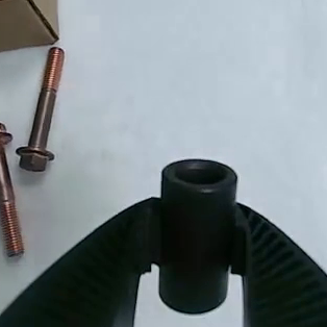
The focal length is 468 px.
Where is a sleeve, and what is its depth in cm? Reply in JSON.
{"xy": [197, 236], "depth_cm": 12.6}
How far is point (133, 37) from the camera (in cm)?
28.7
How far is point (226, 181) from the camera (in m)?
0.127
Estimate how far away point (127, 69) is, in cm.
28.2
